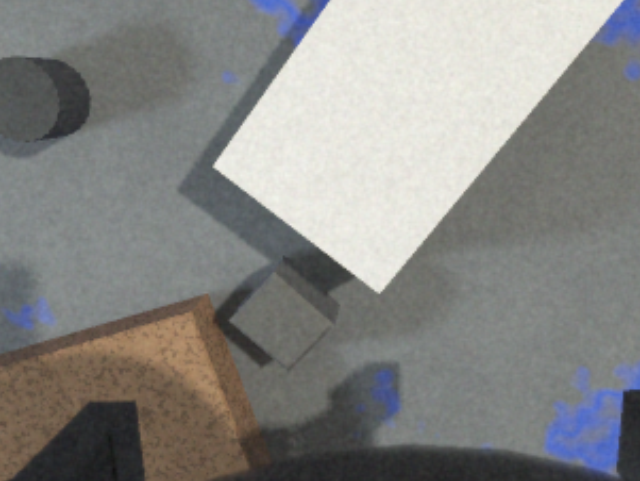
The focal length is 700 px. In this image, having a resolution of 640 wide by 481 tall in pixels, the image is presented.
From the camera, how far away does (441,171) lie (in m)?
0.184

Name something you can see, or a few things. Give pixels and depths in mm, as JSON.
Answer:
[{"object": "block", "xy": [285, 313], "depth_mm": 211}, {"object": "cap", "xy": [32, 98], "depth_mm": 207}]

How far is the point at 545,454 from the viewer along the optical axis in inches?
9.32

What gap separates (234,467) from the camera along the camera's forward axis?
0.226 meters

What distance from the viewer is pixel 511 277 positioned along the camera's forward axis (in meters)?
0.225

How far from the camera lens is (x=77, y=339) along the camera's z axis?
0.759 feet

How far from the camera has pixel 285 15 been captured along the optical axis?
216mm

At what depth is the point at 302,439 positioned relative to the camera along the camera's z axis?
0.245 metres

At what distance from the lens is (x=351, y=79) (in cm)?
18.2
